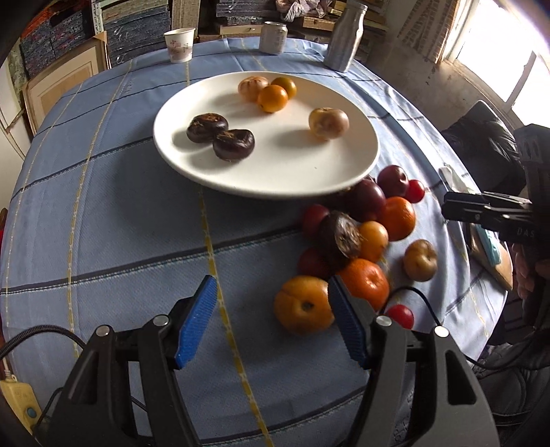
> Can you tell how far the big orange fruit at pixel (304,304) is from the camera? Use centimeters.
13.0 cm.
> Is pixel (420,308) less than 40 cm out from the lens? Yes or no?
Yes.
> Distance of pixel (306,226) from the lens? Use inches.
7.0 in.
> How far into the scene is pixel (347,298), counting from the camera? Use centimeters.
9.0 cm.
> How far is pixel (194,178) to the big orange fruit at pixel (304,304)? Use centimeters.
11.9 cm.
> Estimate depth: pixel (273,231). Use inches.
7.4 in.
